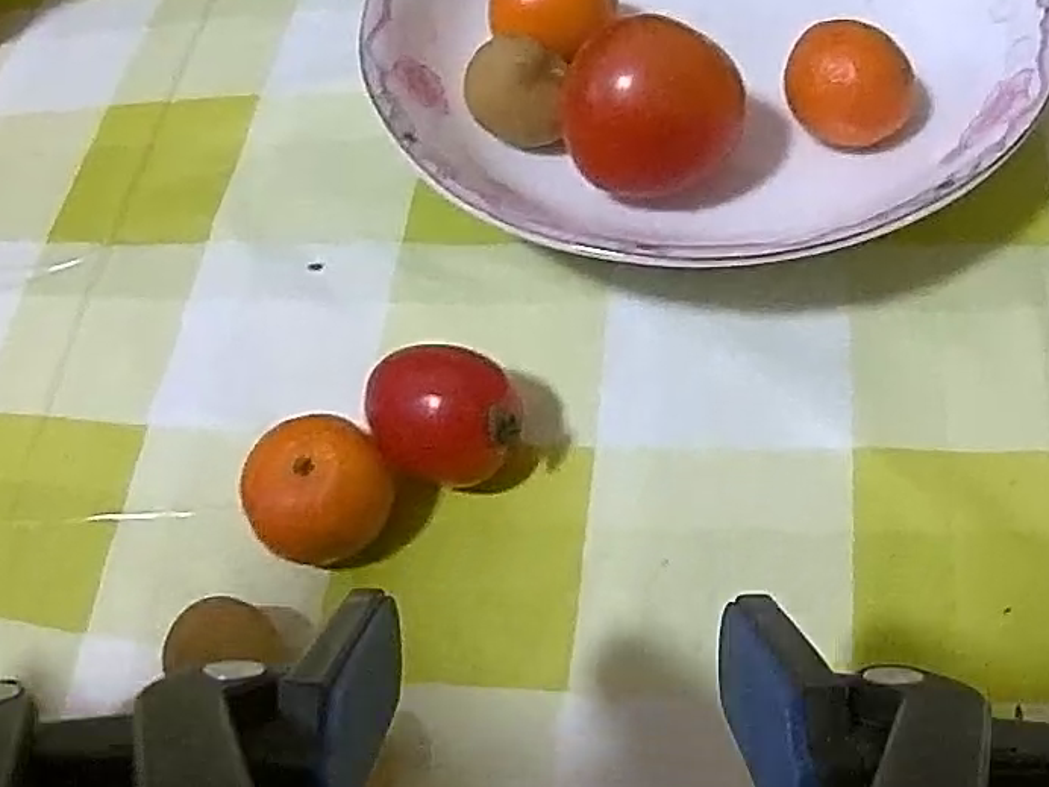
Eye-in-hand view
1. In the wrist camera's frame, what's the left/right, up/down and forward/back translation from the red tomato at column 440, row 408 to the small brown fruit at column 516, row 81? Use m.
right 0.014 m, up 0.078 m, forward 0.039 m
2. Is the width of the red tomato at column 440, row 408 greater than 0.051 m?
no
